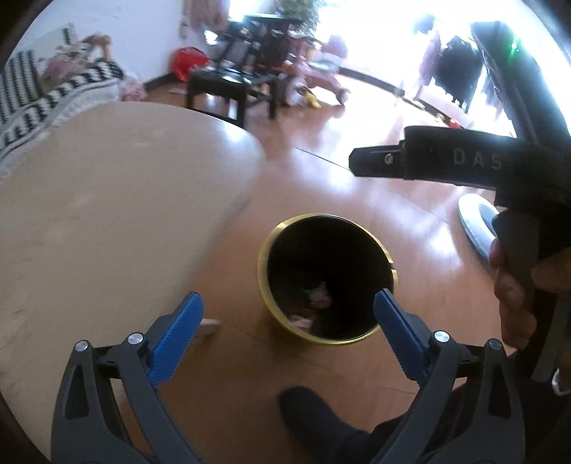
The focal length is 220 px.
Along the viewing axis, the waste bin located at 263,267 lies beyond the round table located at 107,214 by 20 cm.
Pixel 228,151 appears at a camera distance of 20 cm.
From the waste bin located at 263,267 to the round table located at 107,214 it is 24 cm.
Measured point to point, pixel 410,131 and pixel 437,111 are 339 cm apart.
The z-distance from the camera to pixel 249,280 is 59 cm.
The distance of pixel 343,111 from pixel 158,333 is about 172 cm.
